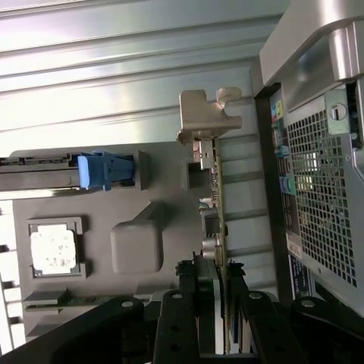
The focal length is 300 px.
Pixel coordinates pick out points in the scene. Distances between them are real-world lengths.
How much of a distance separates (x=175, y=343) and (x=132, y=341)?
0.090ft

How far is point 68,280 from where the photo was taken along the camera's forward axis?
31.6cm

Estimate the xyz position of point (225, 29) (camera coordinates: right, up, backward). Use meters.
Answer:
(0.045, 0.159, -0.309)

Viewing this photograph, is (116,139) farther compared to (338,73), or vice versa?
(116,139)

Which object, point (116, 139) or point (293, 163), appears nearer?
point (293, 163)

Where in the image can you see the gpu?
[217,200]

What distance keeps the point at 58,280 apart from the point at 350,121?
0.29m

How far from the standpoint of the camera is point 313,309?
0.317ft

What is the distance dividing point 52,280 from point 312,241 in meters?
0.25

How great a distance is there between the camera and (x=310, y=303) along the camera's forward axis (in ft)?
0.33

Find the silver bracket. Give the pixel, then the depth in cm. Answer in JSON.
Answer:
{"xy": [206, 117], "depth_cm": 13.8}

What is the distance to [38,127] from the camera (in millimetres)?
320

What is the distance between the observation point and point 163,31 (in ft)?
1.02

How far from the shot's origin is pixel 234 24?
0.31 meters

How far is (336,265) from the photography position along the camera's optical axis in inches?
7.80

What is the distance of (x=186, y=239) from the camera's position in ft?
1.03

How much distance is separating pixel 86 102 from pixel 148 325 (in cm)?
27.0

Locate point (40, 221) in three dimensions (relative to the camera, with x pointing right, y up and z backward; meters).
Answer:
(-0.142, -0.040, -0.304)

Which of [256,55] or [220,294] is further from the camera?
[256,55]
